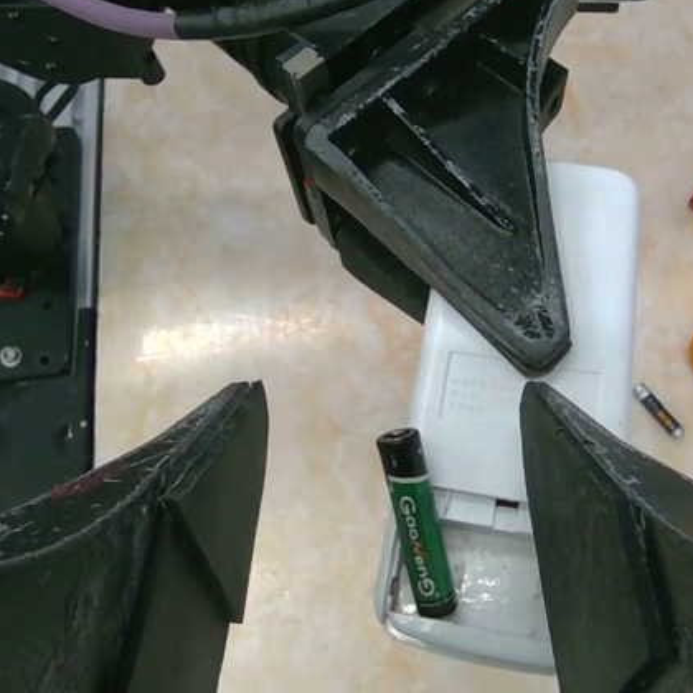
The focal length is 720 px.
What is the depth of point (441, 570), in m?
0.16
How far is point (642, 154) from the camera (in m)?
0.57
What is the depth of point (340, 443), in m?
0.47
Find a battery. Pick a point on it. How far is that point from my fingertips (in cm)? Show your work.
Where the fingertips would meet: pixel (388, 400), depth: about 14.9 cm
Battery: pixel (400, 444), depth: about 16.3 cm
Forward = object depth - fingertip depth = 16.3 - 14.9 = 1.4 cm
Right of the fingertips: about 0.2 cm
Down from the fingertips: about 1.2 cm
Total distance = sqrt(forward^2 + right^2 + down^2) = sqrt(1.4^2 + 0.2^2 + 1.2^2) = 1.9 cm
